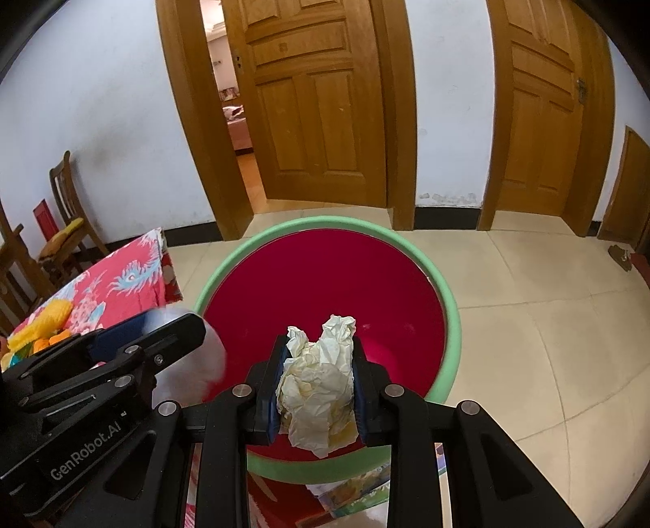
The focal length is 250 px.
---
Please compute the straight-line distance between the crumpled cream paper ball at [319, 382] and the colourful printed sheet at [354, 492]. 14 inches
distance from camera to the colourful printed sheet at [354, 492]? 11 inches
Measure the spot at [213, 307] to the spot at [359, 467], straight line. 8 inches
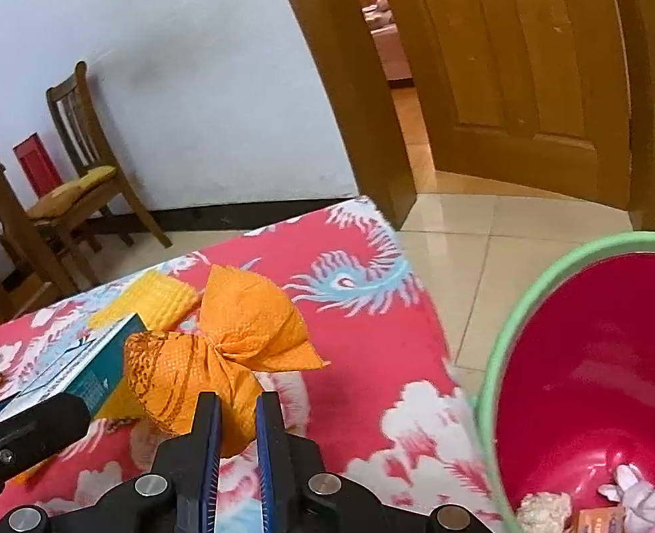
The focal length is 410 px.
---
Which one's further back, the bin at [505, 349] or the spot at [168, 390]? the bin at [505, 349]
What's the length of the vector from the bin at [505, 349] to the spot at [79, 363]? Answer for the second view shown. 9 inches
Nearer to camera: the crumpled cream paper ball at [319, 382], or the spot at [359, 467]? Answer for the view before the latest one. the crumpled cream paper ball at [319, 382]
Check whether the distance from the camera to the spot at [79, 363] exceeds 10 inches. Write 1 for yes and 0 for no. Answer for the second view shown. 0
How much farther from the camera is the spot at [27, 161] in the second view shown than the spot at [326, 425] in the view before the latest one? 69 inches
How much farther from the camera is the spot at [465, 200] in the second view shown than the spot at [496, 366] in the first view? 31 inches
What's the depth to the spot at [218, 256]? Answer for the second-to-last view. 48 inches
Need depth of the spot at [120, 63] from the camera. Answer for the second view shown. 52 inches
